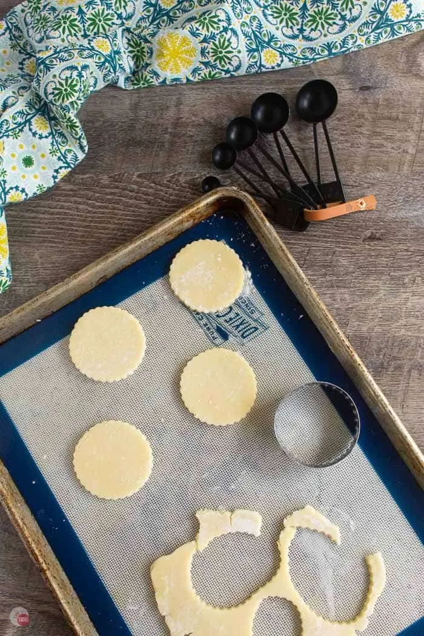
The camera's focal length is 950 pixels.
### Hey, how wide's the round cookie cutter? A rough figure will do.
About 8 centimetres

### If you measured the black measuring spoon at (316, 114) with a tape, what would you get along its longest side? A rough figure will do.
About 12 centimetres

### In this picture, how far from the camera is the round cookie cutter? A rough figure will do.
About 87 centimetres

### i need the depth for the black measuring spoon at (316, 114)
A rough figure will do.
About 92 centimetres

